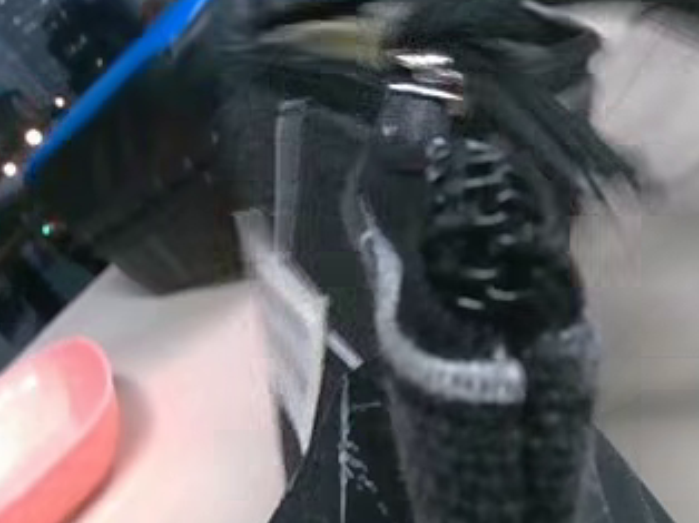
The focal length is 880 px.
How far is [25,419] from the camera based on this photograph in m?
0.430

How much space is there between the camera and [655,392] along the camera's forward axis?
0.212 m

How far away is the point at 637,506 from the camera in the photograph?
0.234 feet

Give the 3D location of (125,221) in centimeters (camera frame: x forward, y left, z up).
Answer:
(48.0, 12.1, 2.1)

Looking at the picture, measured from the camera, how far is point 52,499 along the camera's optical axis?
0.350m

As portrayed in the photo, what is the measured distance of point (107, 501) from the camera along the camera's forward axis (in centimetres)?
36.2

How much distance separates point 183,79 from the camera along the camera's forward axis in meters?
0.406

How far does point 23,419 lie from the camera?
0.431 metres

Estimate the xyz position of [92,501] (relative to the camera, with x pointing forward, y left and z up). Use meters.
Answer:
(0.371, 0.110, -0.104)

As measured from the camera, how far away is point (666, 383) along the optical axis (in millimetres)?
212

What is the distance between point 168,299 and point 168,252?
6.2cm

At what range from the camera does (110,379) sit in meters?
0.380

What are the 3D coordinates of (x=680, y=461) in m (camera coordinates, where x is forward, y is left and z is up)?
(0.190, -0.073, -0.044)

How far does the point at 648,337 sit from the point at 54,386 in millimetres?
308
